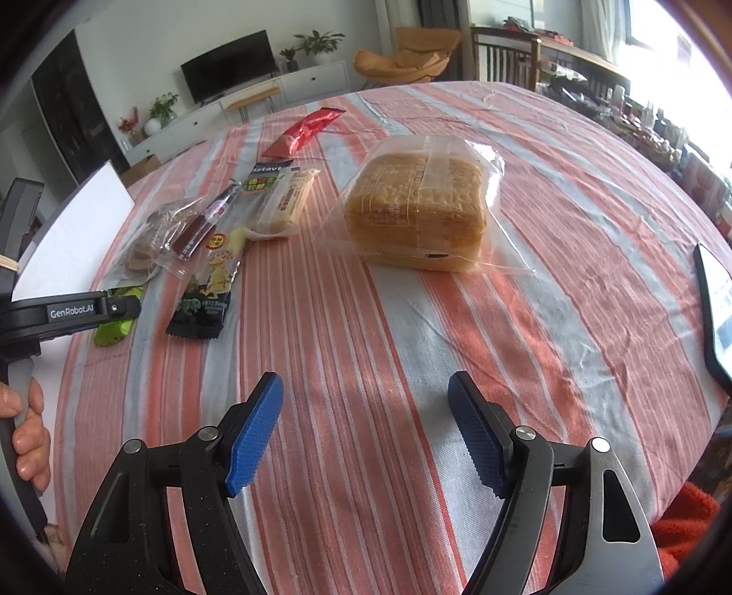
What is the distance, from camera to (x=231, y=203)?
226 mm

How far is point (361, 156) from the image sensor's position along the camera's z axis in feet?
0.862

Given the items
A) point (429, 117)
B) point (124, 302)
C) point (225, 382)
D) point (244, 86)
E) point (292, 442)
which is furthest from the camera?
point (244, 86)

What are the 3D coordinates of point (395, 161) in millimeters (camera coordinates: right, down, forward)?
(17, -79, 151)

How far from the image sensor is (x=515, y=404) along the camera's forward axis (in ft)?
0.353

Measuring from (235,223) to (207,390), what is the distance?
13.1cm

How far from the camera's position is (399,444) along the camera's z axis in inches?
4.21

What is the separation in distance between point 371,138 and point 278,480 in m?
0.329

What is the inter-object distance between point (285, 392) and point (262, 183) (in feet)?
0.640

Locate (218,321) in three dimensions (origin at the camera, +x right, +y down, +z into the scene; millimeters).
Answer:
(-88, 14, 152)

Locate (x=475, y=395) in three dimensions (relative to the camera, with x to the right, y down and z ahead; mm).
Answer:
(40, 35, 92)

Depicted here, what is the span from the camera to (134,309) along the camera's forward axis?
0.562 ft

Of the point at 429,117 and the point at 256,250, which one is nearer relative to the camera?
the point at 256,250

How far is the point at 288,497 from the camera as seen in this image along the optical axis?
0.318ft

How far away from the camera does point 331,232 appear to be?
0.194m

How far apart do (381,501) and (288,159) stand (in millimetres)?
325

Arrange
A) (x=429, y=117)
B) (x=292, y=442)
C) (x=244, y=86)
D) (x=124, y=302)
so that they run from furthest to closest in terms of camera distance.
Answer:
(x=244, y=86)
(x=429, y=117)
(x=124, y=302)
(x=292, y=442)

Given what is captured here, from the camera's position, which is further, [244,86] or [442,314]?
[244,86]

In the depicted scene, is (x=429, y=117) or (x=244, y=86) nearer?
(x=429, y=117)

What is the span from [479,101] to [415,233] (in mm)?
416

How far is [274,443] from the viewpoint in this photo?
11.3cm

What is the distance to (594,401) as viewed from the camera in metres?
0.098

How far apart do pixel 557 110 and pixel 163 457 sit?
656mm
